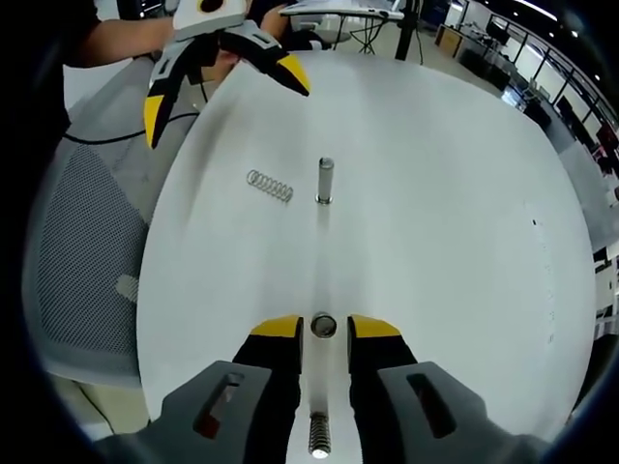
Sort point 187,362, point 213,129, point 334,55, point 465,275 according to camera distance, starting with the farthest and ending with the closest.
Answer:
1. point 334,55
2. point 213,129
3. point 465,275
4. point 187,362

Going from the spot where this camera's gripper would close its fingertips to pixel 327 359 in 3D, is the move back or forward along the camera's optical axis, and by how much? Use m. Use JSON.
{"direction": "forward", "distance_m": 0.021}

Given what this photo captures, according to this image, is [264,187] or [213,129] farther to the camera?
[213,129]

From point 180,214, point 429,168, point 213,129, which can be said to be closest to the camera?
point 180,214

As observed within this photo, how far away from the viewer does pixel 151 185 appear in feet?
0.701

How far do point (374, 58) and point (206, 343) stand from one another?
0.654 m

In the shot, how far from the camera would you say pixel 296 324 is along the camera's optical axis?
0.316 feet

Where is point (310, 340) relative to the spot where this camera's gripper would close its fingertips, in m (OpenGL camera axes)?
(-0.010, -0.032, -0.027)

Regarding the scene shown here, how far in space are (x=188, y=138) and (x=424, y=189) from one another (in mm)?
340

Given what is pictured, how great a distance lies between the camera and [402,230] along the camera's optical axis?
0.636 ft

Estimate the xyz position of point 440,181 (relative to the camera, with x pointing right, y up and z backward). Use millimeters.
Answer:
(155, 60, -222)

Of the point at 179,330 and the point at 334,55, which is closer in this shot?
the point at 179,330

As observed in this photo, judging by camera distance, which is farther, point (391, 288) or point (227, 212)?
point (227, 212)

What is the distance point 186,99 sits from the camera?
9.78 inches

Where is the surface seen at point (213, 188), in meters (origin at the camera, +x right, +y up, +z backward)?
(-0.120, 0.045, -0.210)

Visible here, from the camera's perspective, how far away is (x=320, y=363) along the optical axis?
144 mm

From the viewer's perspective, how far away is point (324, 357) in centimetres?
14.7

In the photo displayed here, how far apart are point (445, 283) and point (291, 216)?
0.170 metres

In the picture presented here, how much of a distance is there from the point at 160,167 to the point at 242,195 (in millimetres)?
163

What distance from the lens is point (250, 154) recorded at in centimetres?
23.0

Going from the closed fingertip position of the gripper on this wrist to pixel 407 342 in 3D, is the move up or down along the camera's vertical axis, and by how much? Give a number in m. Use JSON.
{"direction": "down", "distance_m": 0.041}

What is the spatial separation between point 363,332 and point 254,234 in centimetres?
13.8

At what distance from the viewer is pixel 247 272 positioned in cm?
17.5

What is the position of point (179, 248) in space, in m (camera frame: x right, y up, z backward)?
(-0.147, -0.022, -0.181)

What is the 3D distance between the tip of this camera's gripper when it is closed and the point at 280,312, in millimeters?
52

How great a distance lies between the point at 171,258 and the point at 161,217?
5.9cm

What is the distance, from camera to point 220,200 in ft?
0.668
